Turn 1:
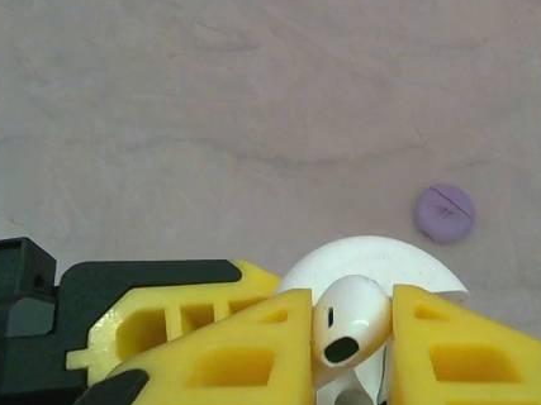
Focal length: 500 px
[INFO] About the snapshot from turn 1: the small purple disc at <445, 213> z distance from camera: 413mm
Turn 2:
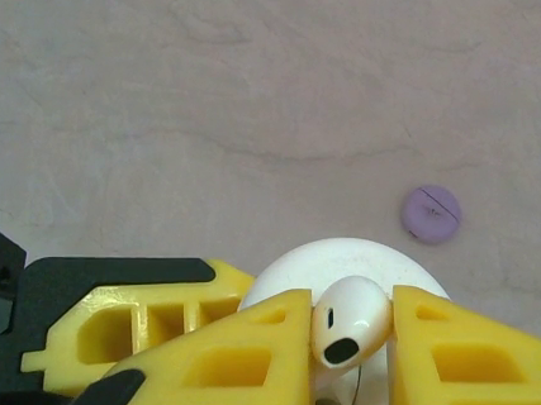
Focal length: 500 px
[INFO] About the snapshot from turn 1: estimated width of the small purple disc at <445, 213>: 49mm
